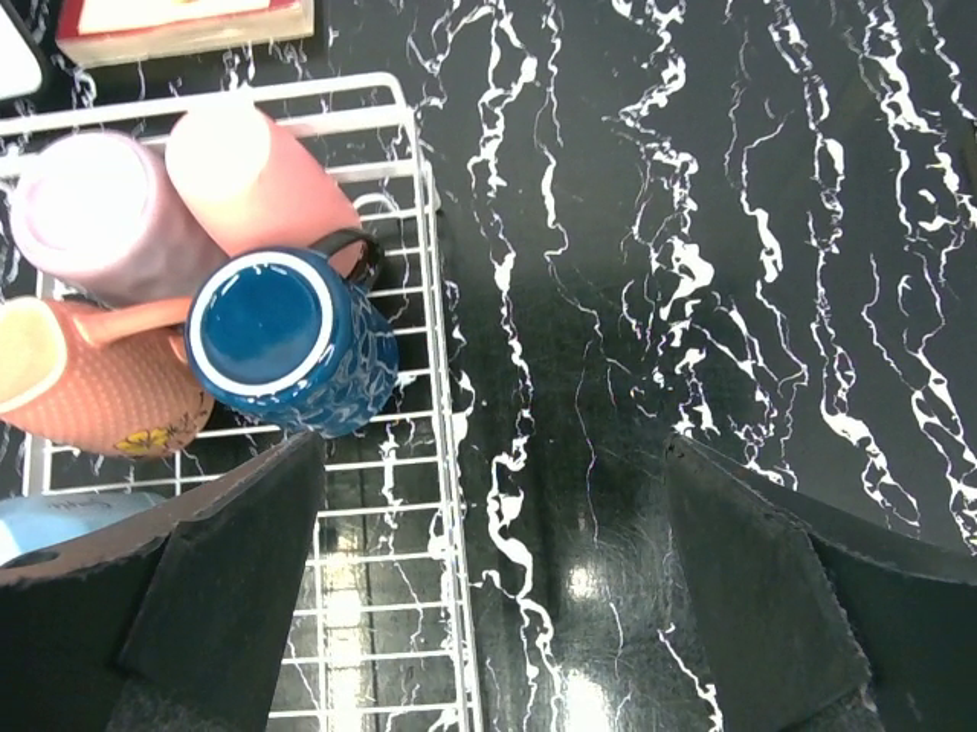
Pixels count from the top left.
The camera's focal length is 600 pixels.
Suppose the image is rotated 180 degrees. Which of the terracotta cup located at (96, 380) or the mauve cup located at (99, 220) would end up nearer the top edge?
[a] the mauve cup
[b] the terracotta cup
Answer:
[b]
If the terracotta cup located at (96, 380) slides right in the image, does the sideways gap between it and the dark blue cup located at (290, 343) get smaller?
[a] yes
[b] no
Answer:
[a]
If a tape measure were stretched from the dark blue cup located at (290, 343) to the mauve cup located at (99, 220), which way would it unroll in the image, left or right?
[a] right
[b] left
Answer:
[b]
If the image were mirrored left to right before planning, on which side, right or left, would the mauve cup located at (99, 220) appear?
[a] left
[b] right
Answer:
[b]
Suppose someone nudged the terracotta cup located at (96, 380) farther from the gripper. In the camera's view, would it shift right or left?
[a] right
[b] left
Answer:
[b]
